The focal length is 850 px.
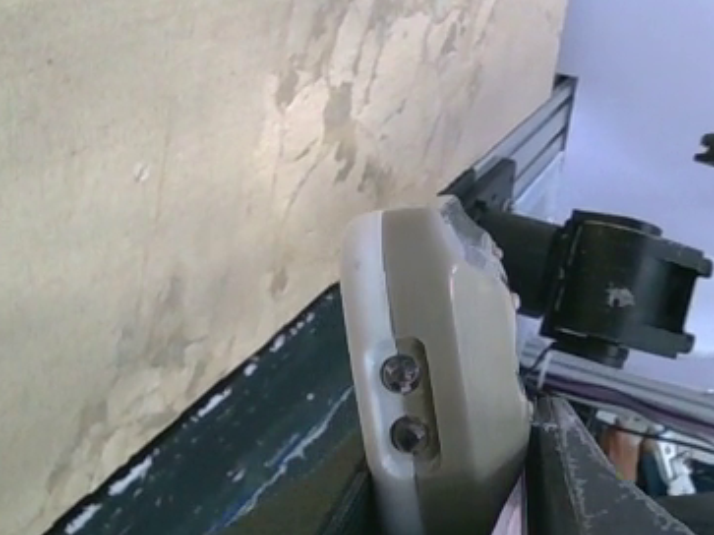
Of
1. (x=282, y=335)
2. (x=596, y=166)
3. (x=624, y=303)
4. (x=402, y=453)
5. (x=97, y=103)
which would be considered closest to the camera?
(x=402, y=453)

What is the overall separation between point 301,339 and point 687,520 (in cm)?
22.0

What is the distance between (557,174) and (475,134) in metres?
0.272

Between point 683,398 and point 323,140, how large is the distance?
1.631ft

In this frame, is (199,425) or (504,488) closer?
(504,488)

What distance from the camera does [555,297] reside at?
0.474m

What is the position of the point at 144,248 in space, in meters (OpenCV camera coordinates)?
(-0.062, -0.006, 0.271)

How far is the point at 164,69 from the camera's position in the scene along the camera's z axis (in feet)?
0.843

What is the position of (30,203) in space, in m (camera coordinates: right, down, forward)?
(-0.078, -0.016, 0.226)

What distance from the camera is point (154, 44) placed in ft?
0.821

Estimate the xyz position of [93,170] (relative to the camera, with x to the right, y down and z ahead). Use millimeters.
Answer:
(-68, -26, 242)

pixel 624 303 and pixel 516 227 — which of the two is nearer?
pixel 624 303

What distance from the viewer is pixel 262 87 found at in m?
0.305

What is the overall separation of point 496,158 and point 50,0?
16.73 inches

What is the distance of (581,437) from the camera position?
119 millimetres

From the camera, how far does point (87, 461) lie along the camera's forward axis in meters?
0.275

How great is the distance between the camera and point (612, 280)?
46.5 cm

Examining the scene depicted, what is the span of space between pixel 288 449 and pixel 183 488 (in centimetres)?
7.9

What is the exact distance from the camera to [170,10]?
0.252 m

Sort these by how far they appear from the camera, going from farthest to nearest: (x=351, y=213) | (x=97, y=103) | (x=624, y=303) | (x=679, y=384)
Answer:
(x=679, y=384) → (x=624, y=303) → (x=351, y=213) → (x=97, y=103)

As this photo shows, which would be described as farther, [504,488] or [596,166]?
[596,166]

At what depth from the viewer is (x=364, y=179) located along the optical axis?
40.8 cm

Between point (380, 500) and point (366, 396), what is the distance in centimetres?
1.3
